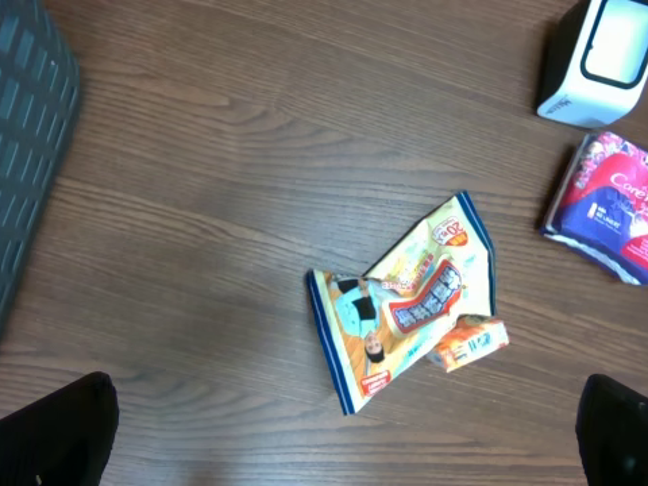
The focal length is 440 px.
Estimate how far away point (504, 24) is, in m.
0.503
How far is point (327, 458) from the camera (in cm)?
45.1
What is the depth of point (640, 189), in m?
0.458
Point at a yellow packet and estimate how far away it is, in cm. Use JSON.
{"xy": [388, 311], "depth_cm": 42.0}
